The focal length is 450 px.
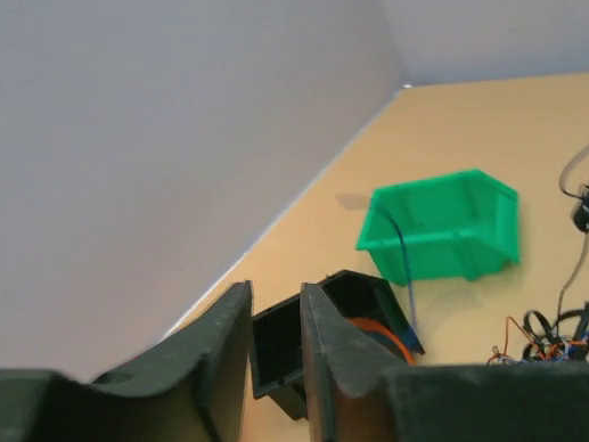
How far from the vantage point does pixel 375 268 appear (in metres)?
0.620

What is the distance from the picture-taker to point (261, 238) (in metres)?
0.811

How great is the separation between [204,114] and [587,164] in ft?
1.832

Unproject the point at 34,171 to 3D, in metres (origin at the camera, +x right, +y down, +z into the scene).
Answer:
(-0.346, -0.066, 0.592)

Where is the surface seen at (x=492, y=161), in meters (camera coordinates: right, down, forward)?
(0.299, -0.090, 0.674)

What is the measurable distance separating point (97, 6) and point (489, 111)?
63.3 cm

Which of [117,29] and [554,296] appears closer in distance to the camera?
[554,296]

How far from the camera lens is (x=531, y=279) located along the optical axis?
0.493m

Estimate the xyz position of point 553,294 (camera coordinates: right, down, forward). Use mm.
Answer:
(275, 78, 467)

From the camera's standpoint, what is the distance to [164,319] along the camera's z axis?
0.751 m

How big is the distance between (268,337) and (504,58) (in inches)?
26.81

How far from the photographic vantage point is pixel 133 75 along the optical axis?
2.136 ft

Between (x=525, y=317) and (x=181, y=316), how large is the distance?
0.541 meters

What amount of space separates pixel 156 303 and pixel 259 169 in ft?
0.970

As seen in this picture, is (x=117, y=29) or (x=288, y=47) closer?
(x=117, y=29)

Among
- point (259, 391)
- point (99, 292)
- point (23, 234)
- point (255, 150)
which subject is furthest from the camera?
point (255, 150)

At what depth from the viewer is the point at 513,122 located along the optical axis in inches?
28.47

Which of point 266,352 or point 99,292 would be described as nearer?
point 266,352

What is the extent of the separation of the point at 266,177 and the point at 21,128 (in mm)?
395

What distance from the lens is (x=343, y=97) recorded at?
913 millimetres

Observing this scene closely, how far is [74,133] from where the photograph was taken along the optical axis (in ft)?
2.018

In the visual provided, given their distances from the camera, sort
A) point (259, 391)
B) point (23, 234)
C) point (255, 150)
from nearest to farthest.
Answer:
point (259, 391), point (23, 234), point (255, 150)

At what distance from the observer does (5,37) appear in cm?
54.6
